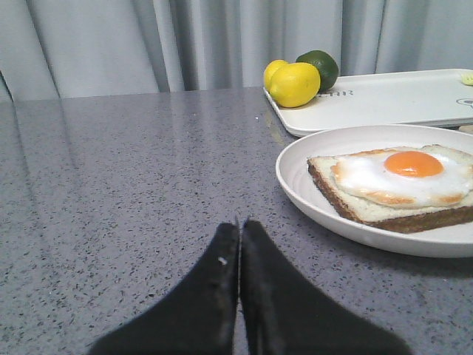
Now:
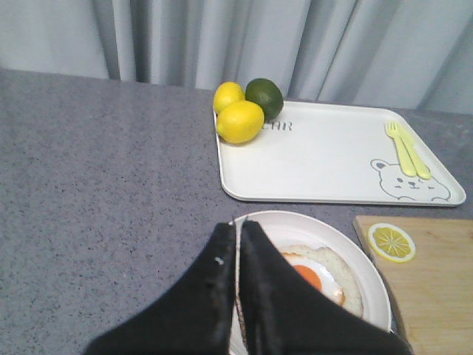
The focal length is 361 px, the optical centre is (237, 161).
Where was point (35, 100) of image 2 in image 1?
[91, 108]
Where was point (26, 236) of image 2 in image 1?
[80, 181]
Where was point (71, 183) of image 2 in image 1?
[126, 147]
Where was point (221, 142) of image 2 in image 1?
[278, 108]
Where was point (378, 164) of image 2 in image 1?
[466, 101]
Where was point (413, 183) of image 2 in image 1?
out of view
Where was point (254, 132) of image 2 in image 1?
[312, 91]
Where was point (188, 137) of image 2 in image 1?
[243, 110]
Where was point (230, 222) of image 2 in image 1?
[305, 150]
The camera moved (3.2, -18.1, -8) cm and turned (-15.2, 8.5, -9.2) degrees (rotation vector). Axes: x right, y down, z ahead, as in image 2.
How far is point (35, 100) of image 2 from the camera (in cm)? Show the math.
Same point in image 1: (91, 108)
Lens distortion: small
Without the rotation = (91, 108) rotated by (15.2, -8.5, 9.2) degrees = (28, -37)
Disparity in y = -37 - 100 = -137 px
Pixels from centre = -37 - 161 = -198 px
Depth = (focal length * move down - pixels from centre * move ahead) / disparity = (361 * (-18.1) - (-198) * (-8)) / (-137) = (-6534.1 - 1584) / (-137) = -8118.1 / (-137) = 59.3 cm
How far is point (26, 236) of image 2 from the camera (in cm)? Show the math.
Same point in image 1: (80, 181)
Lens distortion: small
Without the rotation = (80, 181) rotated by (15.2, -8.5, 9.2) degrees = (12, 48)
Disparity in y = 48 - 236 = -188 px
Pixels from centre = 48 - 161 = -113 px
Depth = (focal length * move down - pixels from centre * move ahead) / disparity = (361 * (-18.1) - (-113) * (-8)) / (-188) = (-6534.1 - 904) / (-188) = -7438.1 / (-188) = 39.6 cm
